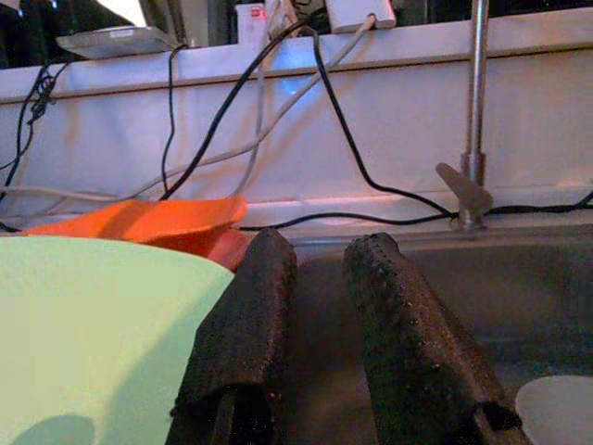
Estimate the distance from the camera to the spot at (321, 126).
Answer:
Around 48.0 cm.
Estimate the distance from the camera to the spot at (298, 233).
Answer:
Around 47.8 cm.
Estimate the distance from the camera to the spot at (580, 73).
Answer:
Around 44.4 cm.
